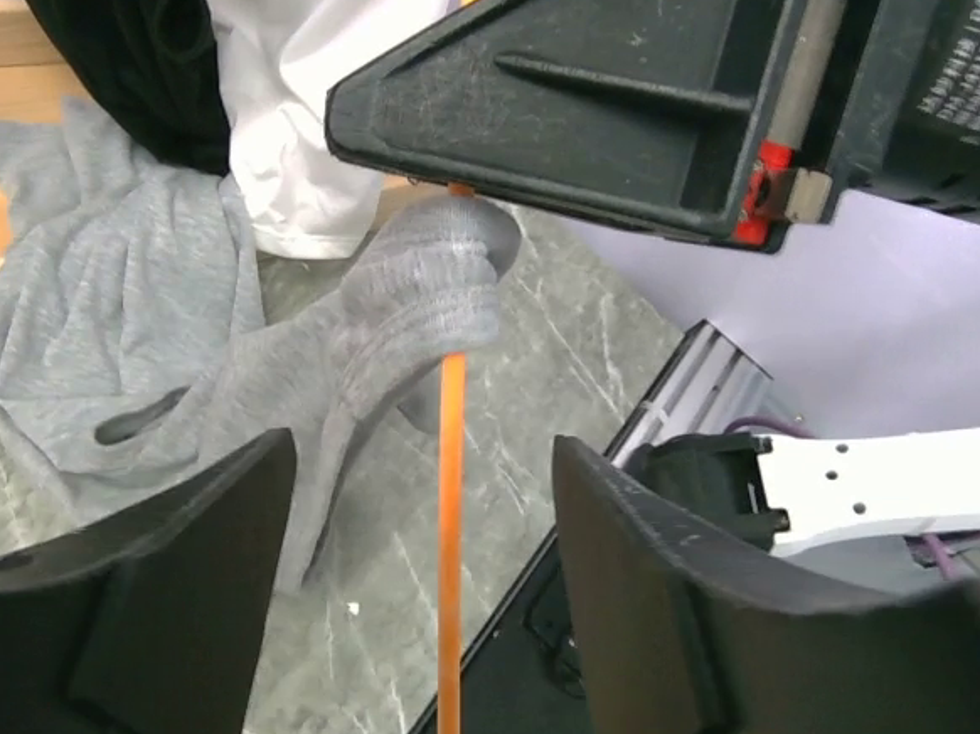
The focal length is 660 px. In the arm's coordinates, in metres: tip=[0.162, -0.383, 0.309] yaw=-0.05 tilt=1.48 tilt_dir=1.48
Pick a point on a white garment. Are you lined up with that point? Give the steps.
White garment: at (300, 24)
Spot straight below the gripper: (236, 663)
Offset right in the image ≈ -0.050 m (as if seen from straight overhead; perspective puts the point's pixel right of the landing spot)
Offset up in the image ≈ 0.279 m
Image right, in the arm's axes = (cos(yaw), sin(yaw)) = (cos(-0.05), sin(-0.05)) = (0.999, -0.050)
Image up, in the arm's axes = (-sin(yaw), cos(yaw)) = (0.050, 0.999)
Move = offset right × image right + offset up × image up = -0.050 × (0.999, -0.050) + 0.279 × (0.050, 0.999) = (-0.036, 0.281) m
New position = tip + move = (0.162, -0.383) + (-0.036, 0.281) = (0.126, -0.102) m
Length of the move = √((-0.036)² + 0.281²) = 0.283 m
Lined up (within 0.02 m)? 0.283 ≥ 0.02, so no
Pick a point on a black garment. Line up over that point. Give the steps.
Black garment: at (132, 24)
Spot straight below the gripper: (236, 663)
Offset right in the image ≈ -0.134 m
Offset up in the image ≈ 0.279 m
Image right, in the arm's axes = (cos(yaw), sin(yaw)) = (cos(-0.05), sin(-0.05)) = (0.999, -0.050)
Image up, in the arm's axes = (-sin(yaw), cos(yaw)) = (0.050, 0.999)
Move = offset right × image right + offset up × image up = -0.134 × (0.999, -0.050) + 0.279 × (0.050, 0.999) = (-0.120, 0.285) m
New position = tip + move = (0.162, -0.383) + (-0.120, 0.285) = (0.042, -0.098) m
Length of the move = √((-0.120)² + 0.285²) = 0.309 m
Lined up before moving (within 0.02 m)? 0.309 ≥ 0.02, so no
